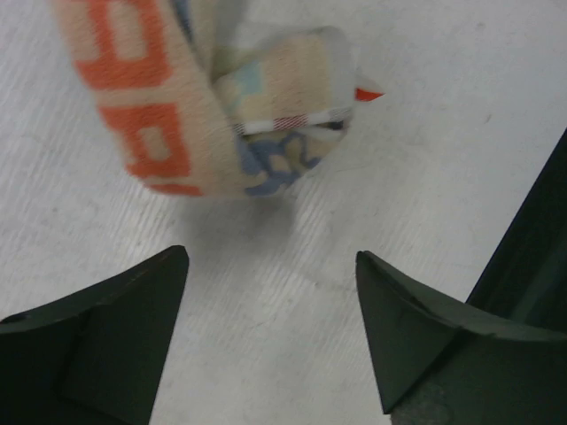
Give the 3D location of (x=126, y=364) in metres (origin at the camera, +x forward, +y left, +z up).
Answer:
(0.094, 0.042, -0.040)

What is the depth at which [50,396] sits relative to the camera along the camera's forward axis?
6.6cm

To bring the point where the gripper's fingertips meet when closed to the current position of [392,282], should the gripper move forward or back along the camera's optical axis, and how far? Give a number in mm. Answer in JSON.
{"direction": "back", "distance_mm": 46}

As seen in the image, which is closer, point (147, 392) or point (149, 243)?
point (147, 392)

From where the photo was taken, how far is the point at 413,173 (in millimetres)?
226

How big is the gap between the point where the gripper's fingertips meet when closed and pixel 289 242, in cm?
7.3

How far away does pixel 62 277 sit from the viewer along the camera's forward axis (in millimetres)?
204

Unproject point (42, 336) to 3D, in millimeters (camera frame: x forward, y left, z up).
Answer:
(62, 43, -22)

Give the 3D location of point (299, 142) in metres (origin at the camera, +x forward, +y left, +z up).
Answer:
(0.178, -0.009, 0.038)

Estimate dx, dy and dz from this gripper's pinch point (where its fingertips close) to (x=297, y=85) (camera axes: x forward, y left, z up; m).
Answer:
(0.018, -0.012, 0.080)

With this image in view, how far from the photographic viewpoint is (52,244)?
0.200 m

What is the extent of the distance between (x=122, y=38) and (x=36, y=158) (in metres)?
0.112

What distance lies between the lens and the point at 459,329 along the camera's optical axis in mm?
67

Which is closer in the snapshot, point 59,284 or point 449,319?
point 449,319

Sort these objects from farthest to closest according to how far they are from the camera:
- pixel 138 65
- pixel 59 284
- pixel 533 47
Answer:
pixel 533 47 > pixel 59 284 > pixel 138 65

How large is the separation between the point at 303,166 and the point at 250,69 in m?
0.055

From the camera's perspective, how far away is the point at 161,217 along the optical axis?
0.207 m

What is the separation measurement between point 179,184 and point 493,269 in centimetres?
22.4

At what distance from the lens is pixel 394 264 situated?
23.5cm

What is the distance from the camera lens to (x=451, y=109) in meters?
0.223

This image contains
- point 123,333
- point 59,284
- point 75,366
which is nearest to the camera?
point 75,366

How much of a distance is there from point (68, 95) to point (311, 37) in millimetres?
134

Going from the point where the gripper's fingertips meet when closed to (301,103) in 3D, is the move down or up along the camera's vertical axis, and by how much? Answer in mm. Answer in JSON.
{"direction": "up", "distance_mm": 72}

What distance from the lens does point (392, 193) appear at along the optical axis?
0.743 feet

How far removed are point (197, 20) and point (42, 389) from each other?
0.132 metres

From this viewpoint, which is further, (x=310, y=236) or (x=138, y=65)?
(x=310, y=236)

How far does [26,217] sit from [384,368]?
203mm
